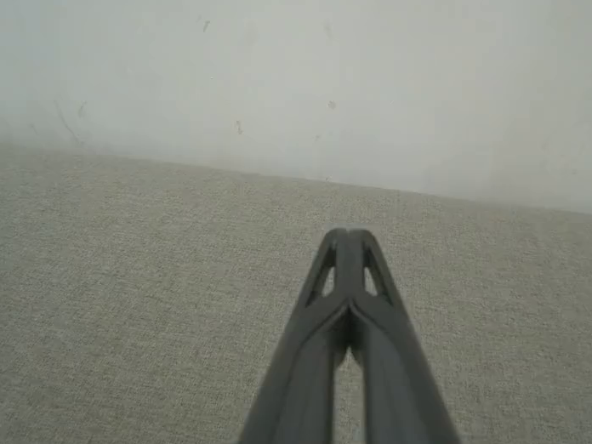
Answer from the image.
The distance between the lens and the point at x=140, y=332 is 280 mm.
Of the point at x=58, y=73 and the point at x=145, y=299, the camera is farther from the point at x=58, y=73.
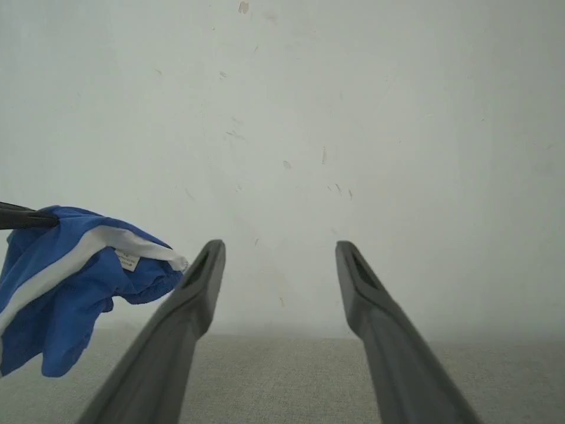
The distance between the lens and the wall near x=377, y=117 is 414 mm.
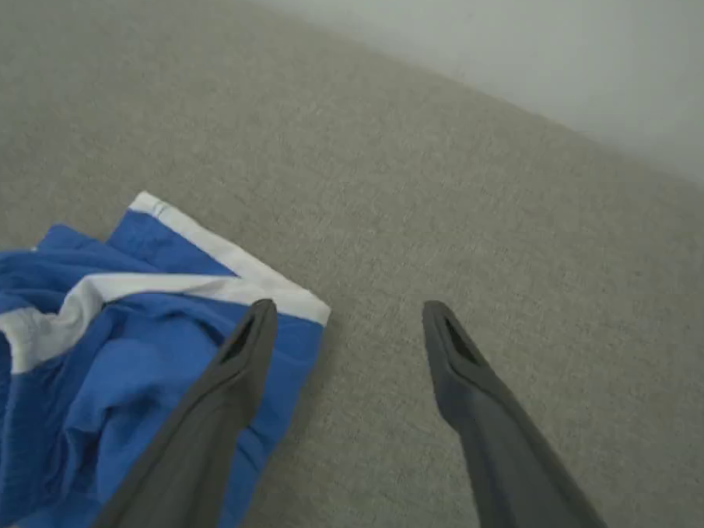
The distance between the lens and the point at x=36, y=368 is 159 mm.
